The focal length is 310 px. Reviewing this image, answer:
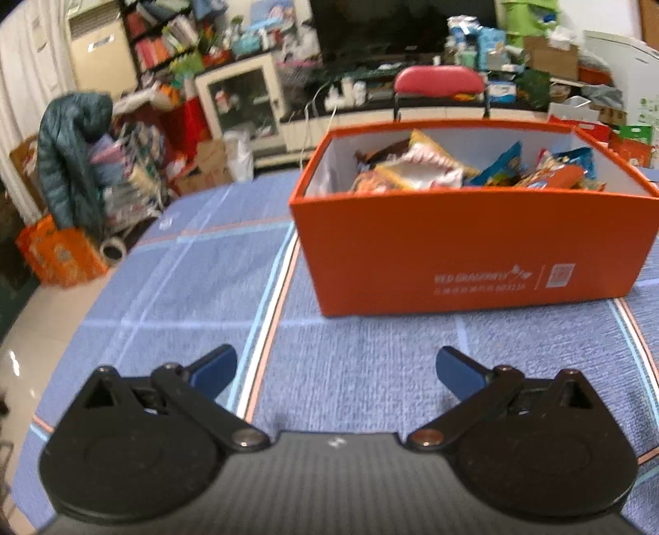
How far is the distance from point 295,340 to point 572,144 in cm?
36.1

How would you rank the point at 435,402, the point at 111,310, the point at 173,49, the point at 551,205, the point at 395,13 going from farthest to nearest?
the point at 173,49
the point at 395,13
the point at 111,310
the point at 435,402
the point at 551,205

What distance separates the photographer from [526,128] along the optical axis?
26.0cm

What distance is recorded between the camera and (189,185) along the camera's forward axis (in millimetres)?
1297

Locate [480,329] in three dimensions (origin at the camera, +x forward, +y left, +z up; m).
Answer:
(0.208, -0.104, -0.041)

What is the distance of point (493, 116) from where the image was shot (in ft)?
3.95

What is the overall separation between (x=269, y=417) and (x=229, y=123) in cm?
179.1

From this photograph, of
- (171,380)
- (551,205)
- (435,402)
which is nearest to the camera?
(171,380)

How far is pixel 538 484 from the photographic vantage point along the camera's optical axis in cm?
4.0

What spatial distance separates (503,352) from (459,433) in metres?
0.16

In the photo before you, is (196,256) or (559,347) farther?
(196,256)

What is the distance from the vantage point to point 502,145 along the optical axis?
10.97 inches

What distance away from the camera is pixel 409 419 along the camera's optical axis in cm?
17.0

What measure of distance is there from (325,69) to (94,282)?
164.1cm

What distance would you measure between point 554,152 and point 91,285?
1.75 metres

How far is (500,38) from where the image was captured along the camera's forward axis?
1.03 meters

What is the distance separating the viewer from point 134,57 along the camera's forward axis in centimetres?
139.1

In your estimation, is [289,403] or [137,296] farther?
[137,296]

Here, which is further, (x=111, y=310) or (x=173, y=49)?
(x=173, y=49)

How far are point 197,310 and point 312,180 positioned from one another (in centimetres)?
16.8

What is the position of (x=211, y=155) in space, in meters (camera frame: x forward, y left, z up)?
(1.328, 0.632, 0.577)

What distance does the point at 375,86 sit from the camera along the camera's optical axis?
4.389ft

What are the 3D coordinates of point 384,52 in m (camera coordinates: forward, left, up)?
(1.349, -0.241, 1.208)
